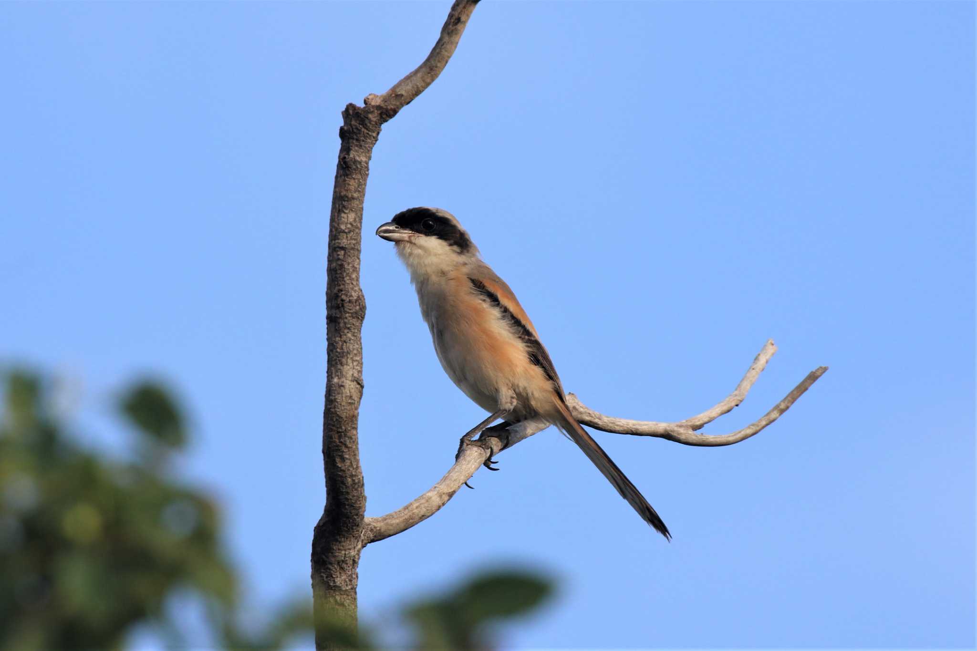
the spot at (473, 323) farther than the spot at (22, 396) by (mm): 392
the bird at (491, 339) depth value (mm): 714
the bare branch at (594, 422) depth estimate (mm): 743
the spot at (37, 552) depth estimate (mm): 325
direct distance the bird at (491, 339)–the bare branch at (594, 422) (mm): 77
